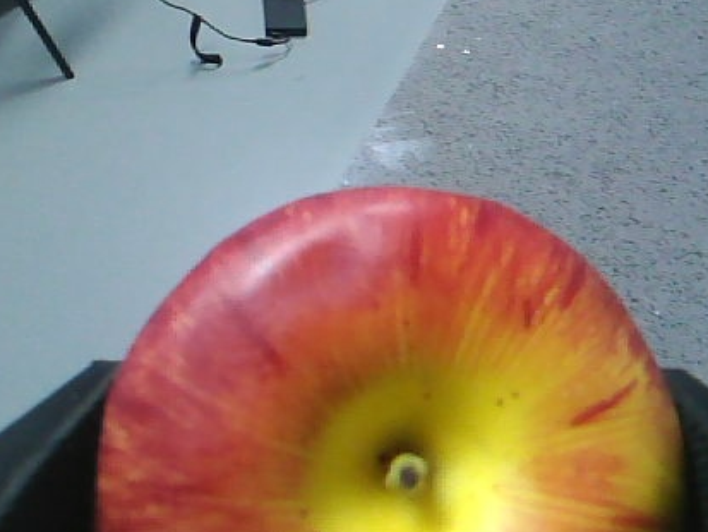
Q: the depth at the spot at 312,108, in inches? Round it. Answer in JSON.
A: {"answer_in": 73}
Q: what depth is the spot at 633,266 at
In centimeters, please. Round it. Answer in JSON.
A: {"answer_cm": 56}
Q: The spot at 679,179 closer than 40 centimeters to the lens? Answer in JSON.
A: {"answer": false}
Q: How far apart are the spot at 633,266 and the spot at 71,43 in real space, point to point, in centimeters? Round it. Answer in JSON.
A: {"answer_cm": 171}
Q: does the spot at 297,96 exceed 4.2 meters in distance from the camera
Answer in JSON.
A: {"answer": false}
